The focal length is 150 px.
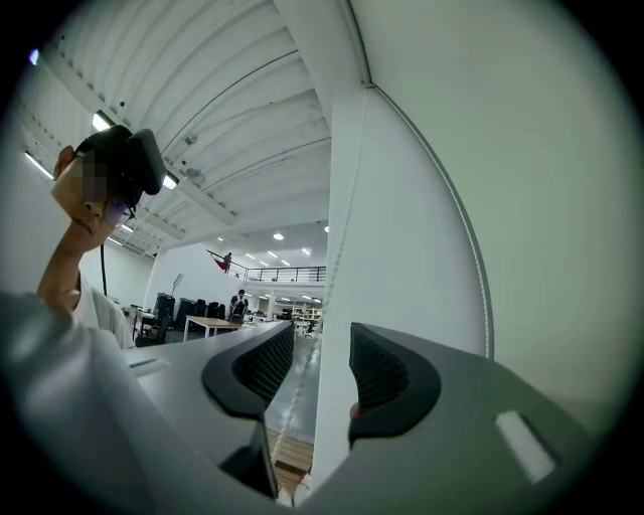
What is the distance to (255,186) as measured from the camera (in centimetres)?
160.8

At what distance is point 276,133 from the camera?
3.409 feet

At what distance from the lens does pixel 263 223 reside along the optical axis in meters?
1.927

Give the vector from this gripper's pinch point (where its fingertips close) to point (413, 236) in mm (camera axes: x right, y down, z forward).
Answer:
(142, -76, 99)

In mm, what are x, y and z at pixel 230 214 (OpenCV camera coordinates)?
(-1389, -569, 2067)

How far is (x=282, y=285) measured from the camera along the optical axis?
15.043ft

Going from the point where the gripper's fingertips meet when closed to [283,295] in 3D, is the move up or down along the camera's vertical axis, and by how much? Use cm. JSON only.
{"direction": "down", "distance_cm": 131.8}

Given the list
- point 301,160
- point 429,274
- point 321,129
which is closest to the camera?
point 429,274

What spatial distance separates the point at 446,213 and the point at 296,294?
4.694 m

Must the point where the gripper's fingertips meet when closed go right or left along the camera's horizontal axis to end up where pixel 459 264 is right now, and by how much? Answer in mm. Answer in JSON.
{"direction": "right", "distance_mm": 193}

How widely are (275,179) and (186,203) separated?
160.0 cm

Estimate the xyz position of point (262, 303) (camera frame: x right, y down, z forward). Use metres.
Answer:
(-2.021, 1.718, 4.747)

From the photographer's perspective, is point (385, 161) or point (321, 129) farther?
point (321, 129)

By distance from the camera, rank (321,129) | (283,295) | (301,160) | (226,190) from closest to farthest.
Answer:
(321,129)
(301,160)
(226,190)
(283,295)

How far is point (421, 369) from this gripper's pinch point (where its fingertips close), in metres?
0.078

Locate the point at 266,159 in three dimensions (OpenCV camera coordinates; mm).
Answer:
(-541, -893, 1278)

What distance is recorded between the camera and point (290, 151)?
1.196 meters

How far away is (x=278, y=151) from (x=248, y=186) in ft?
2.100

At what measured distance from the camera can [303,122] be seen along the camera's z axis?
0.957 meters

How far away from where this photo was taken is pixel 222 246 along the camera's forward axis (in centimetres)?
434.0

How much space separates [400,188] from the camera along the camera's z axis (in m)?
0.237

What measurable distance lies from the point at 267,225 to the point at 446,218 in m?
2.041

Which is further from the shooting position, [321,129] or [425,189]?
[321,129]

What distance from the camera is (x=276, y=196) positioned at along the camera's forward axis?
1.763m

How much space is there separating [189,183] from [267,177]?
3.364 feet

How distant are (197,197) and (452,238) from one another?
2364 millimetres

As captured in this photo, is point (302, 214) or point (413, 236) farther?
point (302, 214)
